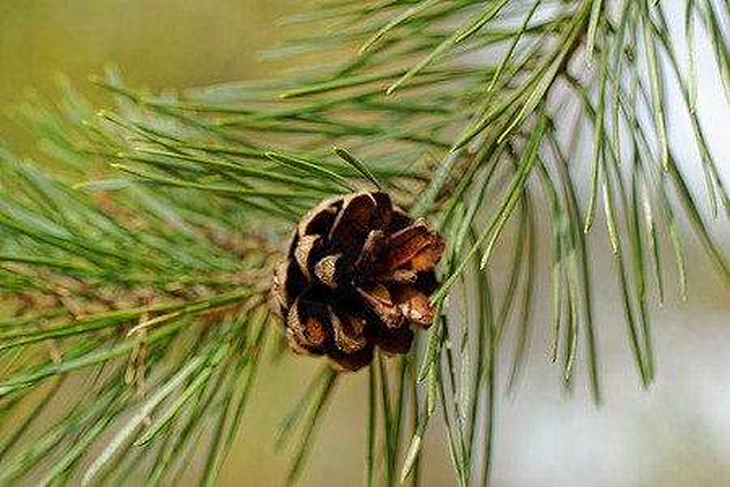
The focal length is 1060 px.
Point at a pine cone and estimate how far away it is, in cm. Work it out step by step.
Pixel: (356, 280)
Endpoints: (309, 354), (401, 211)
Apparent size = sqrt((401 - 309)^2 + (354 - 211)^2) = 170 px
Physical size ≈ 3.8 cm
Depth = focal length * physical size / apparent size = 1060 * 3.8 / 170 = 23.7 cm
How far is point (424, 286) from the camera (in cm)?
24.1
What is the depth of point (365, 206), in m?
0.235
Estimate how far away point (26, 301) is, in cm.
29.9
